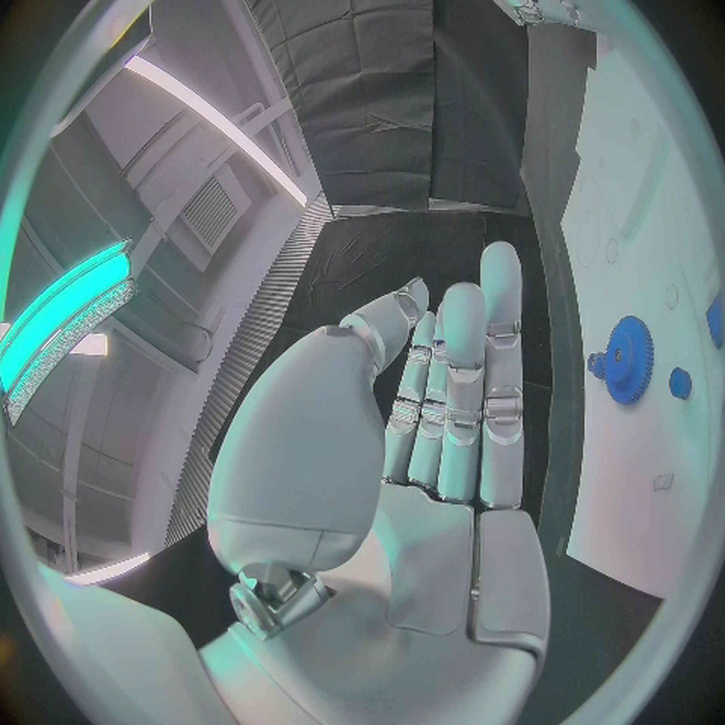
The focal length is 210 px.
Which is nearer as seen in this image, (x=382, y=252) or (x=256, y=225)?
(x=382, y=252)

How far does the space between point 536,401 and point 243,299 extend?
6.196 ft

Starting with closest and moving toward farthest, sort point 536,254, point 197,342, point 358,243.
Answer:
1. point 536,254
2. point 358,243
3. point 197,342

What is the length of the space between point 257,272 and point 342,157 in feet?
3.279

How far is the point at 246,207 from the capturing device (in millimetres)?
1494

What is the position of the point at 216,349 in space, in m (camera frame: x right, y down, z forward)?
(-1.160, -0.091, 1.332)

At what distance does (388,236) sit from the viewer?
102.7cm

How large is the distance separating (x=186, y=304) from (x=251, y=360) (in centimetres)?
85.5

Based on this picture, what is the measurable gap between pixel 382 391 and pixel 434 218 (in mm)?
803

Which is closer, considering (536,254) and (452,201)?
(536,254)

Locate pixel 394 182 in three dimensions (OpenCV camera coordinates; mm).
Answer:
(150, -780, 923)

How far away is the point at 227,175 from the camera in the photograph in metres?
1.210

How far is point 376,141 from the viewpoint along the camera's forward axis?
77.3 cm

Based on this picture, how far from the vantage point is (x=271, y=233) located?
1.559 metres

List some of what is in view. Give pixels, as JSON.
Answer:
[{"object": "gear", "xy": [623, 352]}]

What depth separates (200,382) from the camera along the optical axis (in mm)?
1263

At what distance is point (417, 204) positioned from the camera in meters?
0.983

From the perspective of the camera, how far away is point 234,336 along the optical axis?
1.365 meters
